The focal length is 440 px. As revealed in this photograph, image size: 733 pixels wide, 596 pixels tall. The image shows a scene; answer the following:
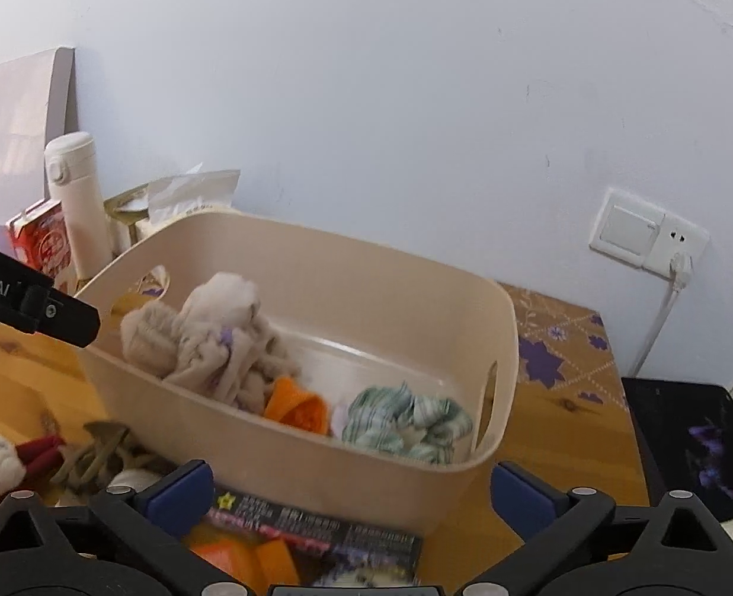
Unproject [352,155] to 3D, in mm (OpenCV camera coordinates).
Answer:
(-15, -169, 511)

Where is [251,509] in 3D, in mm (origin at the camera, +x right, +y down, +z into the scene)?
(-67, 121, 232)

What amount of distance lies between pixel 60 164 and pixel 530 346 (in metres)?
0.529

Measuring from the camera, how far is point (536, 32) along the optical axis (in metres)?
0.398

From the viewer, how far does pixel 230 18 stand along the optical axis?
44.1cm

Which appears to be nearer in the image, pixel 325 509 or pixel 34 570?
pixel 34 570

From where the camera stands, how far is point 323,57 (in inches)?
17.93

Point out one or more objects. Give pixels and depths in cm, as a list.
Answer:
- beige plush cloth (219,337): 24.1 cm
- green checked scrunchie (402,420): 25.4 cm
- dark card pack (314,529): 22.0 cm
- beige bin (409,296): 35.6 cm

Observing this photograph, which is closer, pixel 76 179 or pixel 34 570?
pixel 34 570

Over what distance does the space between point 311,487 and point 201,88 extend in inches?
19.40

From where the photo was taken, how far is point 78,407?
0.302 meters

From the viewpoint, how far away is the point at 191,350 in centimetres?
22.5

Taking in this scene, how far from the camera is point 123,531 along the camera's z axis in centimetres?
6.4

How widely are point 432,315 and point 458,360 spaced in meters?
0.043

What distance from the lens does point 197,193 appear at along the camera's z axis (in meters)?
0.444

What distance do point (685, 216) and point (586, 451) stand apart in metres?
0.338

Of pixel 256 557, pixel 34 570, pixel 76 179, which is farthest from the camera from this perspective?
pixel 76 179

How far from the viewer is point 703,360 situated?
0.533 metres
